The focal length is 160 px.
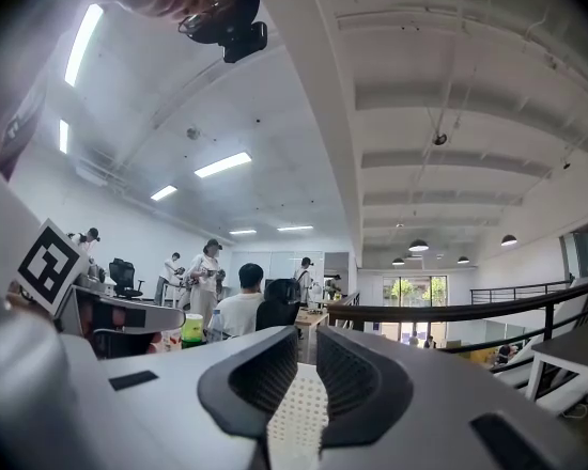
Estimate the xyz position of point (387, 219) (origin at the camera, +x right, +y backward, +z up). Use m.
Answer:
(3.083, -4.899, 0.564)

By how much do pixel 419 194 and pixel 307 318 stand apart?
4.289m

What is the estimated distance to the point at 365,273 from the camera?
5.524 meters

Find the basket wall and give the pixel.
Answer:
(298, 420)

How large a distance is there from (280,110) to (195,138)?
1330 millimetres

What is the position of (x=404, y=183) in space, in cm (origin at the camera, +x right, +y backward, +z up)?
(264.9, -339.2, 132.2)

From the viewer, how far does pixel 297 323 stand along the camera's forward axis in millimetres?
1402

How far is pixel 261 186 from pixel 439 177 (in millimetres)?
4484

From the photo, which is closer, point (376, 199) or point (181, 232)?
point (376, 199)

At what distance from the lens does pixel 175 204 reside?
5434 mm

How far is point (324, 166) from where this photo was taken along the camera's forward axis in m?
3.394

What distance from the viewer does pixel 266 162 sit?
3.479 m

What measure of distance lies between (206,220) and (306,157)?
488.7 centimetres

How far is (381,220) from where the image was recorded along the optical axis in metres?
5.000

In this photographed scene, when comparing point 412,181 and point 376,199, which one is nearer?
point 412,181

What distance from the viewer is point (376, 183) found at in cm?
361.7

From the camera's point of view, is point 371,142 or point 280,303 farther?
point 371,142

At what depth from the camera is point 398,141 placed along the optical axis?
2459 mm
